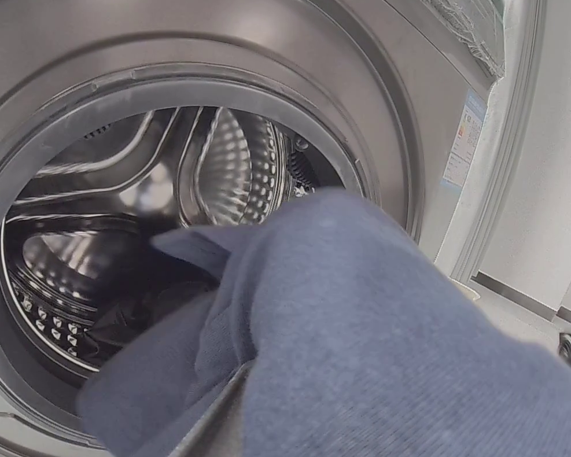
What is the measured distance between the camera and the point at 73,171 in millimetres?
349

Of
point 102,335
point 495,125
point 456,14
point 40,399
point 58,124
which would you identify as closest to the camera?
point 58,124

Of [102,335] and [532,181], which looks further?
[532,181]

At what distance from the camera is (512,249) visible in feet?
6.319

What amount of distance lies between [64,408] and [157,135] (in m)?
0.340

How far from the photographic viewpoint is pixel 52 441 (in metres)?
0.174

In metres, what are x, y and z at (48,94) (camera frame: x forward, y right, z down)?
(0.108, -0.110, -0.060)

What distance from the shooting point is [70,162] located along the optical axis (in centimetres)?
34.3

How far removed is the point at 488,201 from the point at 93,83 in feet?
6.989

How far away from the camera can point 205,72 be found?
0.141m

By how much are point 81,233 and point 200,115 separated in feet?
0.824

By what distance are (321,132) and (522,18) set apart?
2.223 meters

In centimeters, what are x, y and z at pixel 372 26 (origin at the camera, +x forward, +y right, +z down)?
(17.7, 6.1, -13.9)

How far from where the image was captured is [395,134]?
0.235 m

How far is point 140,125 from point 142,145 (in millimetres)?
27

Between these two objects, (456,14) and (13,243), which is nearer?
(456,14)

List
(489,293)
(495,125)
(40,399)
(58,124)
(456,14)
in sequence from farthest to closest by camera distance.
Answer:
(489,293) → (495,125) → (456,14) → (40,399) → (58,124)

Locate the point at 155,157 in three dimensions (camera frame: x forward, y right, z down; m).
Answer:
(0.397, -0.183, -0.098)

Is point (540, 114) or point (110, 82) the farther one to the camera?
point (540, 114)

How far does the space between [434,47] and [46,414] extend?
425 mm

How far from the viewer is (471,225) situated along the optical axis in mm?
1676

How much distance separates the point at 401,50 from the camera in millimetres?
197

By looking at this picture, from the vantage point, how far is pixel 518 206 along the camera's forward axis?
1875 millimetres
